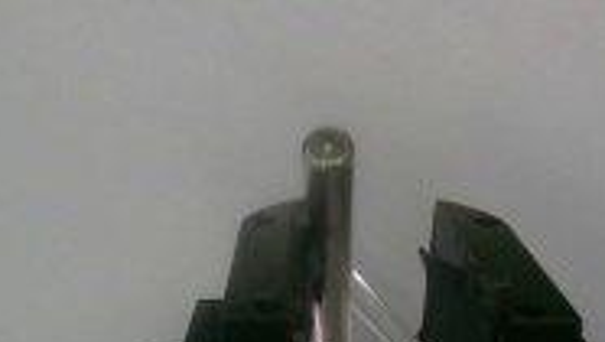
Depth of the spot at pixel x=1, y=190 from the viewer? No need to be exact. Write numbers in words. seventeen centimetres
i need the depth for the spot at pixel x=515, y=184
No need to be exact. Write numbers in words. sixteen centimetres
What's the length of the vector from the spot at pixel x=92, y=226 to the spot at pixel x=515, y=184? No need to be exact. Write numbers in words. ten centimetres
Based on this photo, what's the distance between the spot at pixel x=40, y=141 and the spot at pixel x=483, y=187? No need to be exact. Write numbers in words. eleven centimetres
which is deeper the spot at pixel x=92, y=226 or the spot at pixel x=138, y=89 the spot at pixel x=138, y=89
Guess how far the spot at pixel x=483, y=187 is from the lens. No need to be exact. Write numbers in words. sixteen centimetres
